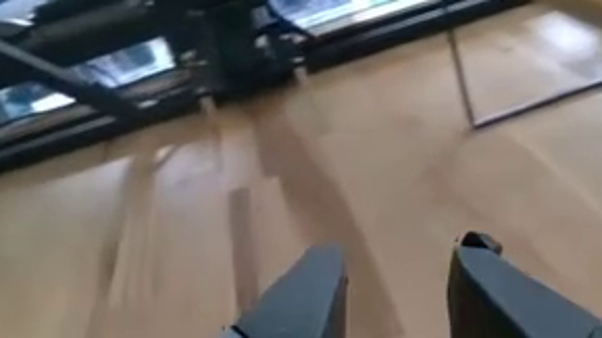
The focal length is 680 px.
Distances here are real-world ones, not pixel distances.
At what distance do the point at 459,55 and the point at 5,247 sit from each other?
0.46 meters

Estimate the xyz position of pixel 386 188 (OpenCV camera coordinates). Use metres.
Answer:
(0.063, 0.014, 0.491)

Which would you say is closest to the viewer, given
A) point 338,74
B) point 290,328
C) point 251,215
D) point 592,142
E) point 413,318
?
point 290,328

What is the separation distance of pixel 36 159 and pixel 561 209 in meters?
0.57

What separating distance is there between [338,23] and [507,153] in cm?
39.2

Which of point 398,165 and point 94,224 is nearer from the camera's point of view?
point 398,165

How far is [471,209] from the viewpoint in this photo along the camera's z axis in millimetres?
436

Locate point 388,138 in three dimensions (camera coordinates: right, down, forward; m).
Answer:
(0.074, -0.025, 0.560)

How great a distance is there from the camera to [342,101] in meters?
0.66

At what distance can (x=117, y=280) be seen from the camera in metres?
0.48

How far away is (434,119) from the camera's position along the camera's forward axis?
56.8cm

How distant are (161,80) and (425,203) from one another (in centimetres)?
44.5

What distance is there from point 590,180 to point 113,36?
0.87 meters

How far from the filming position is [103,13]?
3.670 ft

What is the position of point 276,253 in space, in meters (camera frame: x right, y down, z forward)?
(-0.016, 0.057, 0.457)

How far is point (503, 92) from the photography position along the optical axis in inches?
22.62

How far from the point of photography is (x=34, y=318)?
47.2 cm

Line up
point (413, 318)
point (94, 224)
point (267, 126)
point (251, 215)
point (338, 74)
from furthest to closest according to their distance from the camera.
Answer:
1. point (338, 74)
2. point (267, 126)
3. point (94, 224)
4. point (251, 215)
5. point (413, 318)

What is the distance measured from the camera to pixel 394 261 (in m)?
0.41

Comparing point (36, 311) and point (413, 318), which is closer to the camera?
point (413, 318)

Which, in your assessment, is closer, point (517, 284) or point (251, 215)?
point (517, 284)

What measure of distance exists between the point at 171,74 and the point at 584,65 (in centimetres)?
46.5

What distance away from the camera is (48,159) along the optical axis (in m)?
0.76
